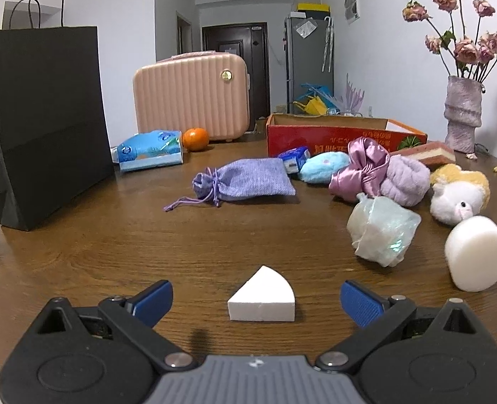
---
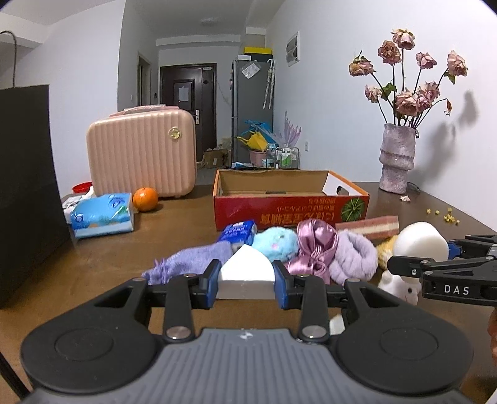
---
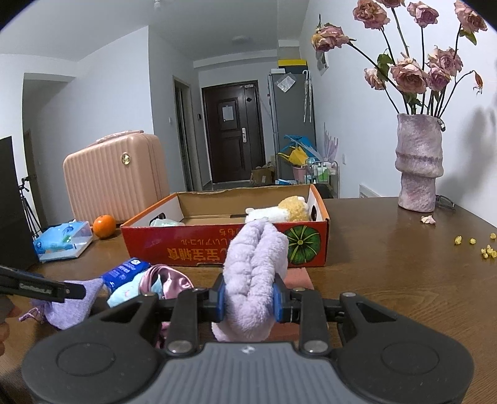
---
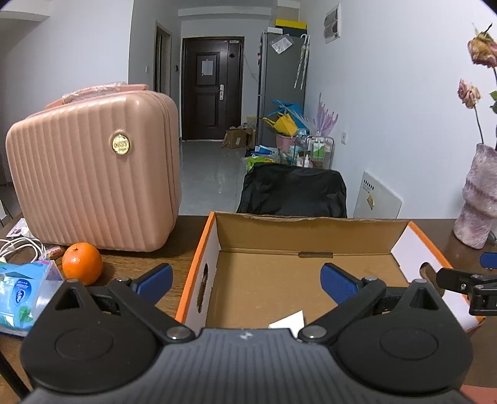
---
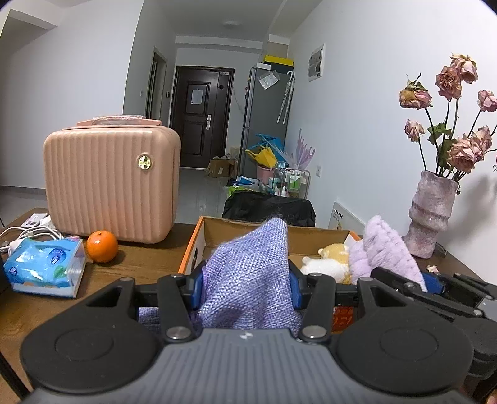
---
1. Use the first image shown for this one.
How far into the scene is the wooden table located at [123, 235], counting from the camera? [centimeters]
28.3 cm, roughly.
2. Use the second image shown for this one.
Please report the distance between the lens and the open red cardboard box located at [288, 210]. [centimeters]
About 44.0 cm.
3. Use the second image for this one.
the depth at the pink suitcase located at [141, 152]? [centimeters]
It's 54.0 cm away.
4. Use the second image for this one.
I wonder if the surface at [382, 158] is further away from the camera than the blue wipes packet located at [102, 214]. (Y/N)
Y
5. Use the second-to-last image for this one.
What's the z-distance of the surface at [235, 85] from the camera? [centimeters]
Maybe 399.7 cm.
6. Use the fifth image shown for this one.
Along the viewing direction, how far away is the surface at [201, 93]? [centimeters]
I'd say 415.4 cm.
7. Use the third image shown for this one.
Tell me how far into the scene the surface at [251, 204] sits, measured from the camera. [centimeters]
The camera is 52.7 cm from the surface at [251, 204].
